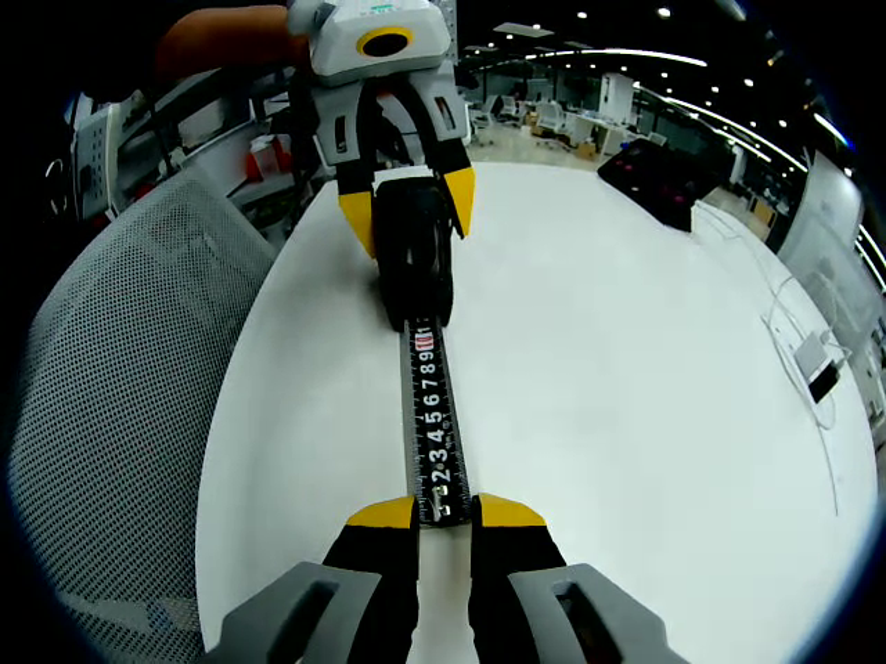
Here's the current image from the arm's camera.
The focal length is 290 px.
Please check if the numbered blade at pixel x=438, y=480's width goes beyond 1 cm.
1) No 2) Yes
2
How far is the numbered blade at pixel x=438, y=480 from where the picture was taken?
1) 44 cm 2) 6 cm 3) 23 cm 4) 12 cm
4
